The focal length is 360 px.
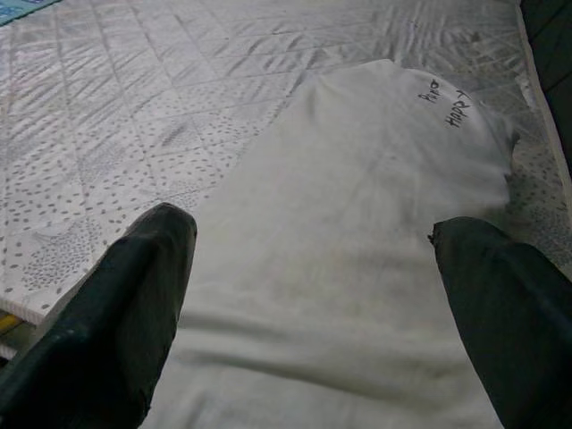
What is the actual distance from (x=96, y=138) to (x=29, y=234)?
20.5 cm

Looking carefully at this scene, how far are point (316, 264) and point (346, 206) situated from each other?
0.216 feet

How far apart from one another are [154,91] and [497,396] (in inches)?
30.24

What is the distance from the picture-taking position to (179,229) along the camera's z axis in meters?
0.090

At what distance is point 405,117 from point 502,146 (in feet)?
0.433

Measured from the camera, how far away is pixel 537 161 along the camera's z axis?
0.641 m

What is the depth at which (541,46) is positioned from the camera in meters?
0.872

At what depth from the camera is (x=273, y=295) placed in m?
0.264

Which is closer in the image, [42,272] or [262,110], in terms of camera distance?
[42,272]

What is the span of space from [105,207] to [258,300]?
356 millimetres

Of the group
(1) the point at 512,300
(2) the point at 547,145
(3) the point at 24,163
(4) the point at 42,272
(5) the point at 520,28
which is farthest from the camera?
(5) the point at 520,28

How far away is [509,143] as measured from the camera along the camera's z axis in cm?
49.3

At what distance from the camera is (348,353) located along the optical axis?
236 mm

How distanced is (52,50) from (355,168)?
2.707ft

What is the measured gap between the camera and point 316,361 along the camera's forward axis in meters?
0.234

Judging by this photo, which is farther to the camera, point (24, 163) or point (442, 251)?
point (24, 163)

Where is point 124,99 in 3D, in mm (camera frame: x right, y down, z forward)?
(-314, -219, 698)

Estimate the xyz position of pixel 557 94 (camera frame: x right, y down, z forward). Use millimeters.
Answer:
(533, -239, 733)

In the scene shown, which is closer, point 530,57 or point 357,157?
point 357,157

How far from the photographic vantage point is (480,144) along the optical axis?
1.397 ft

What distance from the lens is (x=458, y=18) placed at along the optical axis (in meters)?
1.051

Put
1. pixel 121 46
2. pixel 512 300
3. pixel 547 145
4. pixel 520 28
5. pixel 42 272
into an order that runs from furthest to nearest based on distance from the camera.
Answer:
1. pixel 520 28
2. pixel 121 46
3. pixel 547 145
4. pixel 42 272
5. pixel 512 300

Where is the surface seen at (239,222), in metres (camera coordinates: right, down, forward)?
(-0.043, 0.007, 0.321)
